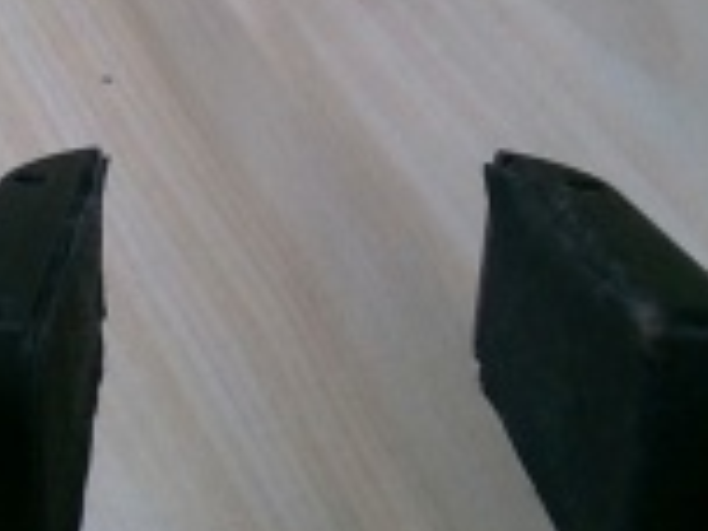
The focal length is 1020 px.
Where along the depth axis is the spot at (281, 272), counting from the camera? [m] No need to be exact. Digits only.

0.18

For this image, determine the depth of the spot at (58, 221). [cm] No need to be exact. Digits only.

8

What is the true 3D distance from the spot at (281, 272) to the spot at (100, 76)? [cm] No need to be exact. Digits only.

5

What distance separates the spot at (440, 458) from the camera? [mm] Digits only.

178

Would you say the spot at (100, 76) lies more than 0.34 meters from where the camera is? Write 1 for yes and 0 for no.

0

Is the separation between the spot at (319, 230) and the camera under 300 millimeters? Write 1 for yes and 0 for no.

1

